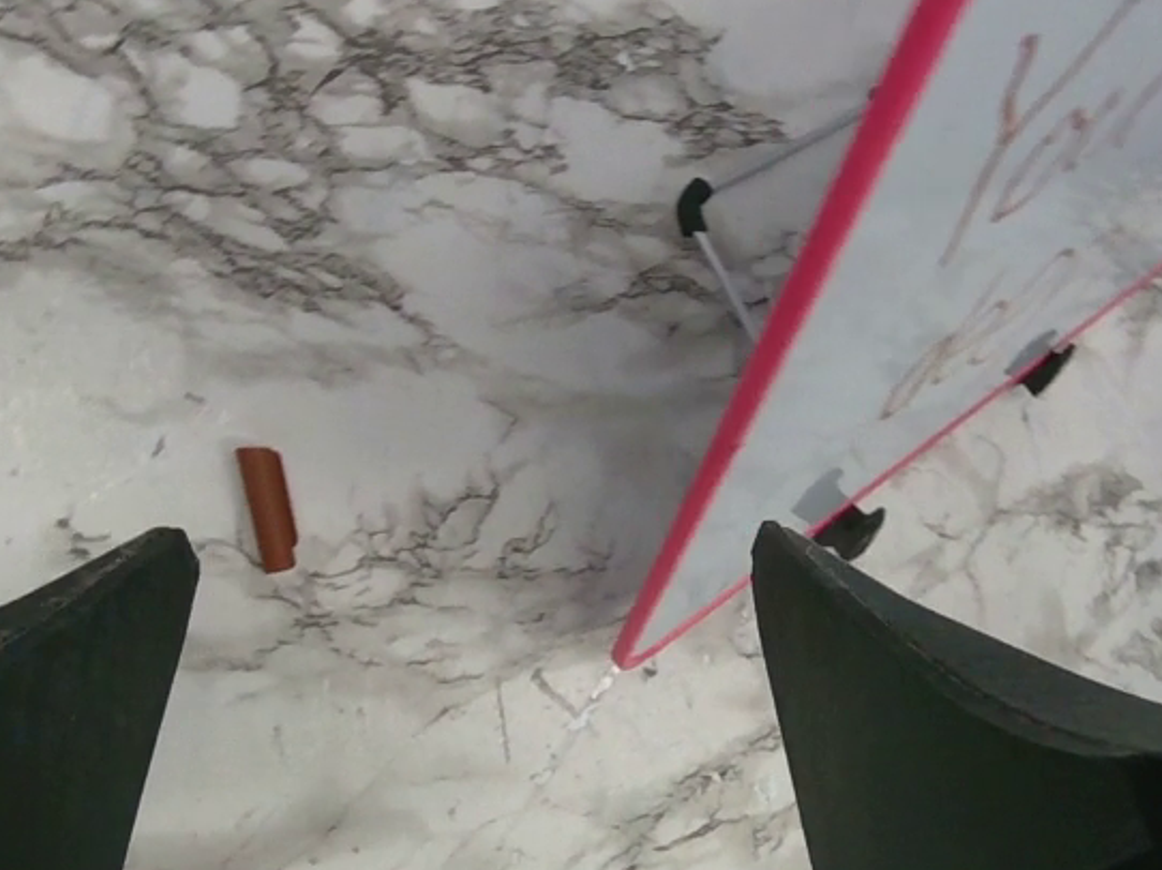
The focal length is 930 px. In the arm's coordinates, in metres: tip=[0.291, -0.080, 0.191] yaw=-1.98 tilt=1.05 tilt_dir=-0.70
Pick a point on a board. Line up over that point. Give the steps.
Board: pixel (1133, 33)
Where the gripper would land: (251, 539)
Error right in the picture ≈ 0.129 m
Error up in the picture ≈ 0.102 m
Picture right, in the arm's axes = (cos(yaw), sin(yaw)) = (cos(-1.98), sin(-1.98)) = (-0.398, -0.917)
Picture up, in the arm's axes = (-sin(yaw), cos(yaw)) = (0.917, -0.398)
Move = error right × picture right + error up × picture up = 0.129 × (-0.398, -0.917) + 0.102 × (0.917, -0.398) = (0.042, -0.159) m
Goal = tip + move = (0.291, -0.080) + (0.042, -0.159) = (0.333, -0.239) m
Length of the move = √(0.042² + (-0.159)²) = 0.164 m
Already lined up (within 0.02 m)? 0.164 ≥ 0.02, so no
